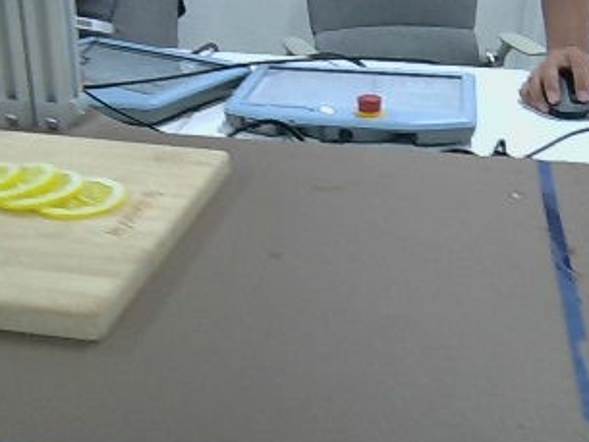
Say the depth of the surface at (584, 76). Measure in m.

1.146 m.

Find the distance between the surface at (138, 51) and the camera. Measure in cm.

126.8 cm.

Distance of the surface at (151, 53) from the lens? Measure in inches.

49.6 in.

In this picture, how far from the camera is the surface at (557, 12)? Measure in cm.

127.7 cm.

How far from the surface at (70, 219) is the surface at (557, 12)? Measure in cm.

94.8 cm.

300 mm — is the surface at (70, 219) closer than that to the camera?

No.

